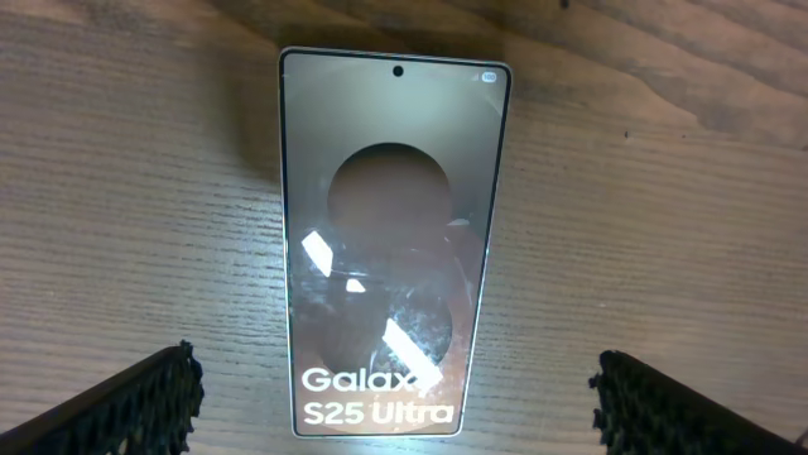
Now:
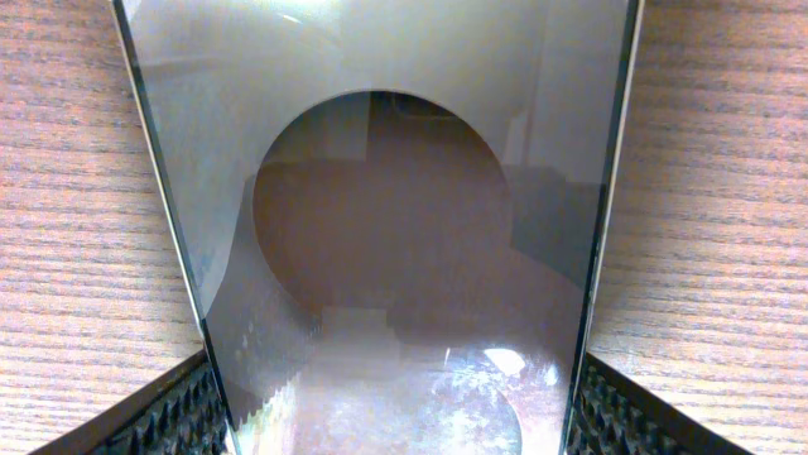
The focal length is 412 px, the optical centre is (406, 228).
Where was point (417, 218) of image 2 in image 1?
[406, 202]
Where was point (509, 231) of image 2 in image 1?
[449, 212]
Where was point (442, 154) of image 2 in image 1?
[421, 172]
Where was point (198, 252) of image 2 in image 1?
[293, 211]
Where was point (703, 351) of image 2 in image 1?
[542, 286]
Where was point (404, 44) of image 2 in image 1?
[410, 122]
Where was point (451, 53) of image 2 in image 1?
[430, 128]
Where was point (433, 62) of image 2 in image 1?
[422, 131]
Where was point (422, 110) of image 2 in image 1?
[414, 151]
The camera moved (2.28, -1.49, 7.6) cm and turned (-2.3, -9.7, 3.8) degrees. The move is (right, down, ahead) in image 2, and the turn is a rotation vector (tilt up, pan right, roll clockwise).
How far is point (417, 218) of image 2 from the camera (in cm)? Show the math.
Match in image 1: (406, 202)
Lens distortion: small
With the camera's turn undone = (406, 202) rotated by (2.3, 9.7, -3.8) degrees = (474, 183)
Parallax in x = 474 - 417 = 57 px
Pixels from centre = 474 - 406 = 68 px
Depth = (focal length * move right - pixels from centre * move ahead) / parallax = (412 * 2.28 - 68 * 7.6) / 57 = (939.36 - 516.8) / 57 = 422.56 / 57 = 7.4 cm
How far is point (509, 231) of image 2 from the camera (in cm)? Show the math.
Match in image 1: (449, 212)
Lens distortion: small
With the camera's turn undone = (449, 212) rotated by (2.3, 9.7, -3.8) degrees = (520, 189)
Parallax in y = 189 - 231 = -42 px
Pixels from centre = 189 - 228 = -39 px
Depth = (focal length * move down - pixels from centre * move ahead) / parallax = (412 * (-1.49) - (-39) * 7.6) / (-42) = (-613.88 - (-296.4)) / (-42) = -317.48 / (-42) = 7.6 cm
